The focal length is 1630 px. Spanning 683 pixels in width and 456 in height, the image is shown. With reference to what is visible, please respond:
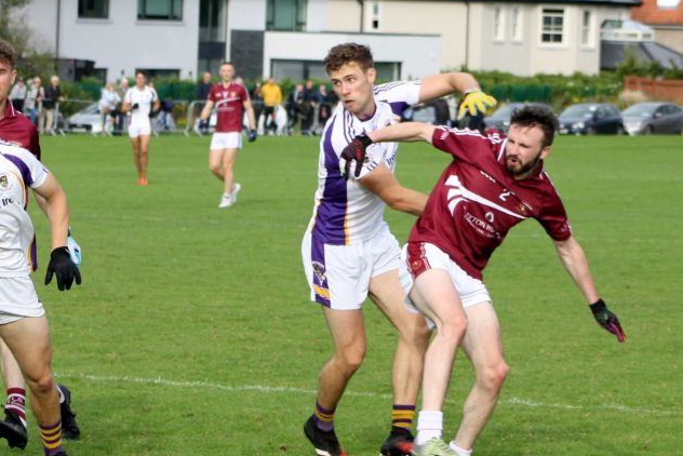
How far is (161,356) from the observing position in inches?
519

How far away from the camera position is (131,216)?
81.5 feet

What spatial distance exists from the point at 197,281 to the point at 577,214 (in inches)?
451

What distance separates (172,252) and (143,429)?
1007 cm

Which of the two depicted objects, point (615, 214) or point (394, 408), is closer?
point (394, 408)

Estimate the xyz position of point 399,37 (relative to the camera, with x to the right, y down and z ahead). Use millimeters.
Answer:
(2651, -8729, 74364)

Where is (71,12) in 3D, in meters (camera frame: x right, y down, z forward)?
(-11.61, -9.27, 69.71)

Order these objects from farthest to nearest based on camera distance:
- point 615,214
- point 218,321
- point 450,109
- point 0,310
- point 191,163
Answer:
point 450,109 > point 191,163 > point 615,214 > point 218,321 > point 0,310

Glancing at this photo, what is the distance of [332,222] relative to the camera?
9755 millimetres

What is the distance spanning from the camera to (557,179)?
121 feet

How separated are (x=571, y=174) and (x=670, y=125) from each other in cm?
2785

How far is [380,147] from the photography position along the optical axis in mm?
9773

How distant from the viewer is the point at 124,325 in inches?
576

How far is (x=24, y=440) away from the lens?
9.56 m

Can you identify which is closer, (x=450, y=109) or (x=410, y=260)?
(x=410, y=260)

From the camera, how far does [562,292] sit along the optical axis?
1794cm

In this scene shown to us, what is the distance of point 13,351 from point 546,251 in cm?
1401

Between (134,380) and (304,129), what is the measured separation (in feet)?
153

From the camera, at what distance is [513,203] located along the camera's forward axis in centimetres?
932

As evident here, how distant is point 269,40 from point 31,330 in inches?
2571

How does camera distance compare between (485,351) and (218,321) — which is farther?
(218,321)

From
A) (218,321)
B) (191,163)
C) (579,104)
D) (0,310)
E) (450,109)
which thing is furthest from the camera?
(579,104)

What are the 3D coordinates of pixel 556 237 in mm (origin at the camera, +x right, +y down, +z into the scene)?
(1240, 52, 9463)
